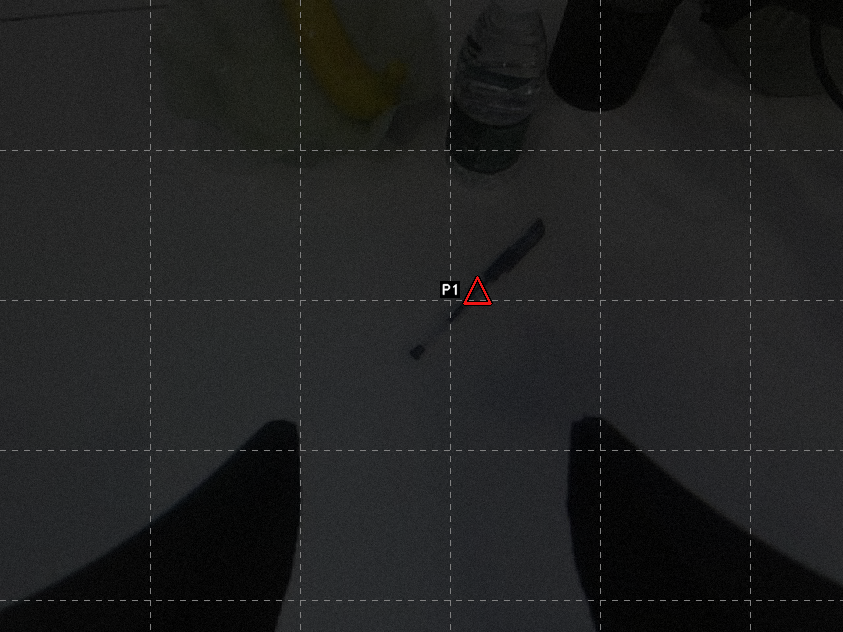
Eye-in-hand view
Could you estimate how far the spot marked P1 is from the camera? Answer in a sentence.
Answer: I'd estimate 0.475 metres.
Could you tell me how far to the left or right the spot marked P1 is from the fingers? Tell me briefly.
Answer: Just about 0.036 metres right.
